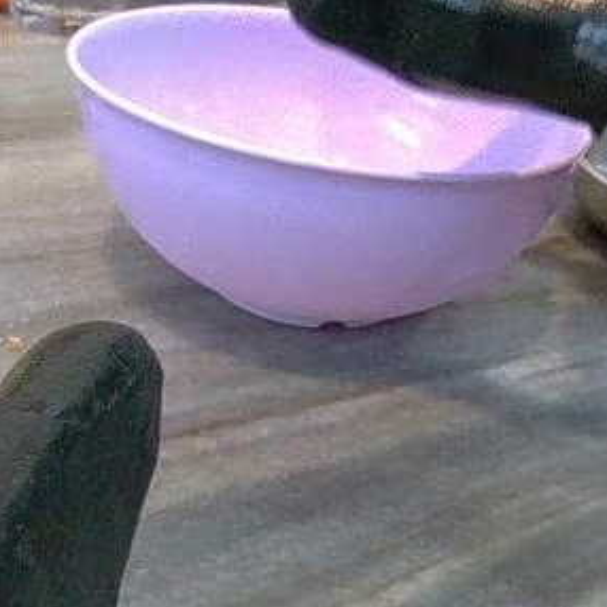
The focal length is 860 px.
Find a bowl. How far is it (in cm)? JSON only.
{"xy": [325, 187], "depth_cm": 18.6}
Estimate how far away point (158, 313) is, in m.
0.239
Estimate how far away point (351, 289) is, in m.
0.216
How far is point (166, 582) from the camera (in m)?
0.162
